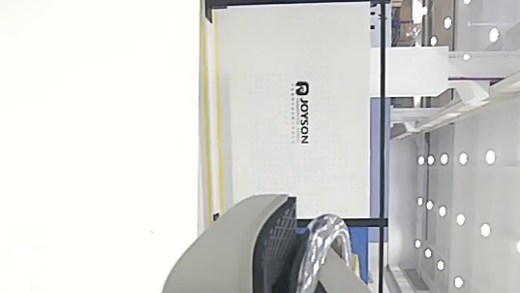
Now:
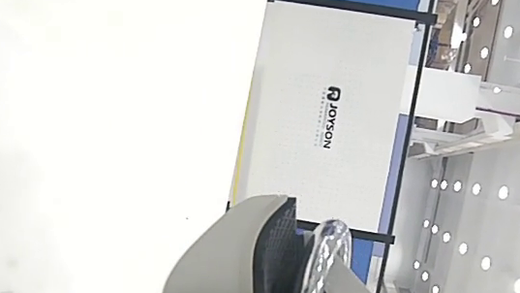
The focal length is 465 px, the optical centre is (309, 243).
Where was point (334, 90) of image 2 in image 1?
[302, 85]
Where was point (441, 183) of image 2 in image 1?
[427, 159]
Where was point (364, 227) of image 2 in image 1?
[357, 215]
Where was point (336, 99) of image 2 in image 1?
[305, 93]
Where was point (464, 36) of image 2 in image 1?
[424, 9]
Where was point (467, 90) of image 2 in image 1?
[436, 63]
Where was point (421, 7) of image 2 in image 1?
out of view
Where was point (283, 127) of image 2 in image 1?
[258, 131]
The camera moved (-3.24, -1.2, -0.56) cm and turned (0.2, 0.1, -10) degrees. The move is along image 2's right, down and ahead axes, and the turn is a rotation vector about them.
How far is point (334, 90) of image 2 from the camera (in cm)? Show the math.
Match in image 1: (302, 85)
Lens distortion: small
Without the rotation = (302, 85) rotated by (-0.2, -0.1, 10) degrees = (329, 88)
Shift in x = 329 − 334 = -5 px, too small to triangulate
Estimated depth ≈ 282.8 cm
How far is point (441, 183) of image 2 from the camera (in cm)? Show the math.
Match in image 1: (427, 159)
Lens distortion: small
Without the rotation = (427, 159) rotated by (-0.2, -0.1, 10) degrees = (439, 182)
Shift in x = 439 − 441 = -2 px, too small to triangulate
Estimated depth ≈ 987.2 cm
